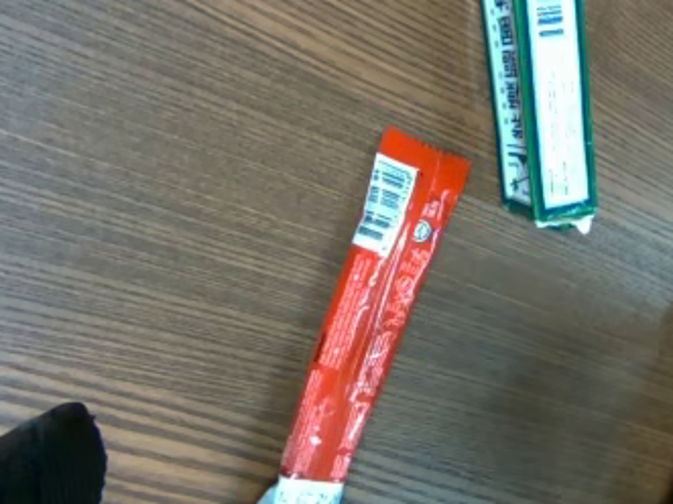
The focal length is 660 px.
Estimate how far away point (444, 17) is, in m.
0.237
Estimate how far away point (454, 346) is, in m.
0.259
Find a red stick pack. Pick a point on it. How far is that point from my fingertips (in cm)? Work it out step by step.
Where the fingertips would meet: at (427, 438), depth ≈ 9.5 cm
Red stick pack: at (419, 173), depth ≈ 23.8 cm
Ahead = object depth − fingertip depth = 23.8 − 9.5 = 14.3 cm
Right of the fingertips ≈ -0.4 cm
Down from the fingertips ≈ -4.5 cm
Total distance = √(ahead² + right² + down²) = √(14.3² + (-0.4)² + (-4.5)²) = 15.0 cm
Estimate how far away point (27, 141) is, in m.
0.195
